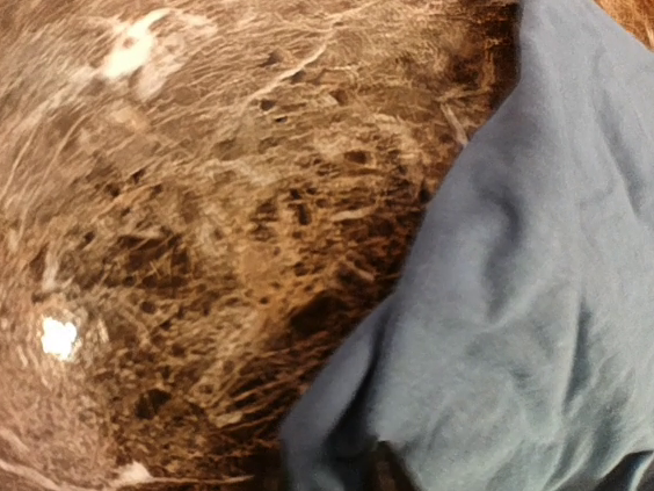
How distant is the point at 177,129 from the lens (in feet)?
0.30

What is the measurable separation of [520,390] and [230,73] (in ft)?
0.41

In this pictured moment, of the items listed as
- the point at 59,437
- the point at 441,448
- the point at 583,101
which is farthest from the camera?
the point at 583,101

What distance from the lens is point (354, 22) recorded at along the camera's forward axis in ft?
0.37

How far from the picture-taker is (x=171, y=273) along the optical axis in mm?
90

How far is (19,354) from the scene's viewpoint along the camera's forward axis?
7.5 centimetres

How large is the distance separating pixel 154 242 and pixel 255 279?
0.087 feet

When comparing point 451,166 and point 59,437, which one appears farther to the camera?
point 451,166

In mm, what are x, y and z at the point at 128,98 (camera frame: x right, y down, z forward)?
(-51, -38, 89)

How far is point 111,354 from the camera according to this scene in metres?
0.08

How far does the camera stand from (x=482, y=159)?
111mm

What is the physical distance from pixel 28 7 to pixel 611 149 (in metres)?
0.21

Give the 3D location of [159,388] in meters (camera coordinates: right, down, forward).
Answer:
(-0.041, 0.035, 0.087)

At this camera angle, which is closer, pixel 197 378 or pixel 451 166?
pixel 197 378

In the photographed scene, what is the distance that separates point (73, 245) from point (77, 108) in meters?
0.04

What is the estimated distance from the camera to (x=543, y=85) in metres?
0.12

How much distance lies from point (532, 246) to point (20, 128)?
5.73 inches

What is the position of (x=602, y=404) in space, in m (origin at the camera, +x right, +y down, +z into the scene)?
(0.101, 0.058, 0.114)

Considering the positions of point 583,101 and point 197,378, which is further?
point 583,101

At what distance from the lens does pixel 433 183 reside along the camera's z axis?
115mm

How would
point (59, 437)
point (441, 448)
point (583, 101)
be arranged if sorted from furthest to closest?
1. point (583, 101)
2. point (441, 448)
3. point (59, 437)

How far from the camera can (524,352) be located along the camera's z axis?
0.349 feet

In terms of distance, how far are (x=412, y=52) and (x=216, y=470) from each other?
0.446 feet
